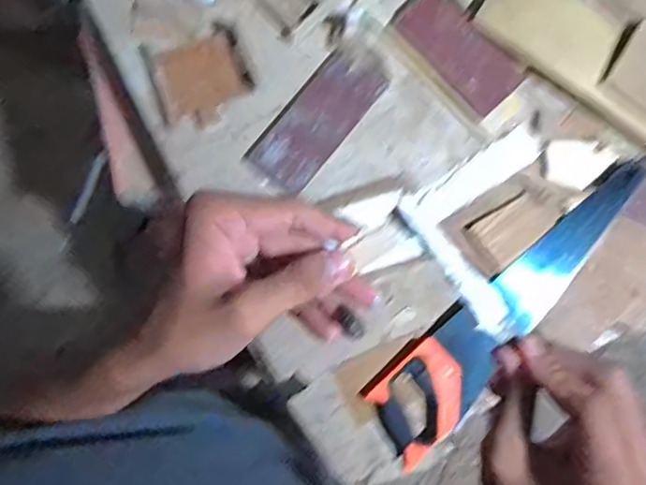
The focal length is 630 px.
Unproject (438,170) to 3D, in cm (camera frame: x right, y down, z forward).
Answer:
(17.0, -10.5, 92.9)

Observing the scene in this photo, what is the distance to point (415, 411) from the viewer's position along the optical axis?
87.4cm

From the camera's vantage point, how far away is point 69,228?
65.68 inches

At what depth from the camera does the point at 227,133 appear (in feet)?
3.043

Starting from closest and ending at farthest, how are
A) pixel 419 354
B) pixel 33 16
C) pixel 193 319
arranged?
1. pixel 193 319
2. pixel 419 354
3. pixel 33 16

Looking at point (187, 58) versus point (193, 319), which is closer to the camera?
point (193, 319)

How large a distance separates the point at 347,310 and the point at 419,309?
0.581m

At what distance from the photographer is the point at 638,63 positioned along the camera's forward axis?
0.923 metres

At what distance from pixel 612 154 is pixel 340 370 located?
505mm

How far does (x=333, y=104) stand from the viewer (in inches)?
36.43

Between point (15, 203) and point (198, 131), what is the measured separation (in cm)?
98.3

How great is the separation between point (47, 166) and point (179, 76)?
3.019 feet

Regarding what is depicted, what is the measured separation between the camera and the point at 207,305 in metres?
0.305

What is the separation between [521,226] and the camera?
0.894 metres

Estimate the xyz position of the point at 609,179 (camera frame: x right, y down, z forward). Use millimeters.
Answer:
(410, -90, 901)

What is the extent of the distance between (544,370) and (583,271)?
0.618 meters

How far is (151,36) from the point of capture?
0.948 m

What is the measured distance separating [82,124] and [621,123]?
4.363ft

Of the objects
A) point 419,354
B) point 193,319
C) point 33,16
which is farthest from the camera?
point 33,16

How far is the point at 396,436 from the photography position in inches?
34.28

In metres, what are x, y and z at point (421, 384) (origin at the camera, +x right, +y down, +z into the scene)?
(0.137, 0.196, 0.873)

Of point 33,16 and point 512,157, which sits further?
point 33,16

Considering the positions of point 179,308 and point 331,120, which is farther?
point 331,120
